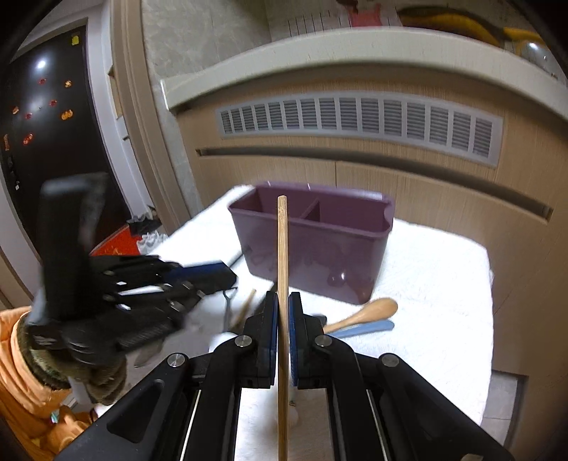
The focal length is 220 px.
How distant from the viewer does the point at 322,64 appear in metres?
0.271

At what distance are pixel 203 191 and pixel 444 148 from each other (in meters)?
0.706

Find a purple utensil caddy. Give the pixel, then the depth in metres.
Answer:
(312, 245), 0.234 metres

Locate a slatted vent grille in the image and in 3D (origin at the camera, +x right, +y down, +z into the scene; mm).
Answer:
(359, 121), at (128, -201, 316)

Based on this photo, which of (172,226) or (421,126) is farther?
(172,226)

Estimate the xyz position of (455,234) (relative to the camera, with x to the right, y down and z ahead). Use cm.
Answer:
(31.5, -0.9, 31.0)

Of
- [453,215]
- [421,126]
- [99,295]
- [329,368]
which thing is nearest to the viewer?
[329,368]

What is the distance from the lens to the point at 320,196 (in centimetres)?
28.2

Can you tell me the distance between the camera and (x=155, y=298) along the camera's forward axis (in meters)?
0.123

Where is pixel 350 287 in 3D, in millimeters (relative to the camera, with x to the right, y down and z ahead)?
(77, 54, 240)

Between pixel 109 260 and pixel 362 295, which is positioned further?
pixel 362 295

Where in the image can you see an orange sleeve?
[21,372]

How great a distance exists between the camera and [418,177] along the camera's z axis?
0.312 metres

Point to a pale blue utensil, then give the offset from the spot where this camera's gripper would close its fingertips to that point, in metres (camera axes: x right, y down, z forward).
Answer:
(366, 328), offset (0.091, 0.062, 0.089)

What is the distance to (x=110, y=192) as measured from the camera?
150.2 centimetres

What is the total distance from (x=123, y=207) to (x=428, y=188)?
2.217 m

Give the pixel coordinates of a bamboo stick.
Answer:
(282,248)

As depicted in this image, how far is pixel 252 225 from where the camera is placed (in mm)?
260

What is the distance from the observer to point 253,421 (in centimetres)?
15.7

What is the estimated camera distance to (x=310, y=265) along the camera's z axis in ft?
0.828

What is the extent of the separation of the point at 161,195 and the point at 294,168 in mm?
463

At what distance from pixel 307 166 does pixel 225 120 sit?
243 mm

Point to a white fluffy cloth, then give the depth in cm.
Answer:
(437,284), 24.4 cm
